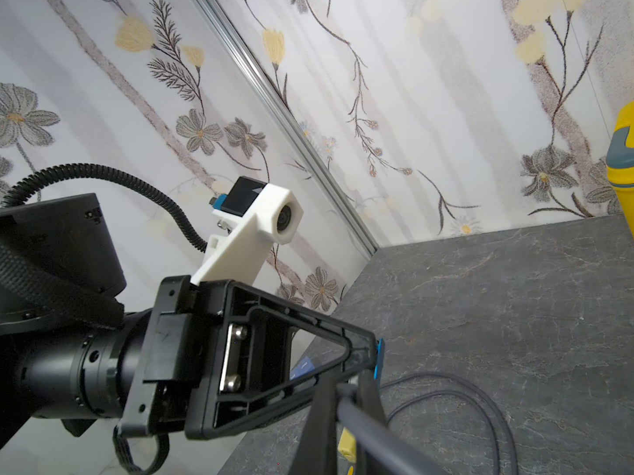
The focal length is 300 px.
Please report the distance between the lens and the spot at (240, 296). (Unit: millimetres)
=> The distance between the lens and the spot at (240, 296) is 164 mm.
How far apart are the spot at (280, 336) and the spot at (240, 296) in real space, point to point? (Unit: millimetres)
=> The distance of the spot at (280, 336) from the spot at (240, 296) is about 32 mm.
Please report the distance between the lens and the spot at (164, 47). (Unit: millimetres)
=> The spot at (164, 47) is at a depth of 690 mm.
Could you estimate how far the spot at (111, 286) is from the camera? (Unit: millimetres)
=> Looking through the camera, the spot at (111, 286) is about 184 mm away.
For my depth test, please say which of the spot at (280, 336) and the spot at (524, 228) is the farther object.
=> Of the spot at (280, 336) and the spot at (524, 228), the one sitting further away is the spot at (524, 228).
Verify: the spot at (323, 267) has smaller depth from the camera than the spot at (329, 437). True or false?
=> False
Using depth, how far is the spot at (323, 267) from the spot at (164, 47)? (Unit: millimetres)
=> The distance of the spot at (323, 267) from the spot at (164, 47) is about 628 mm.
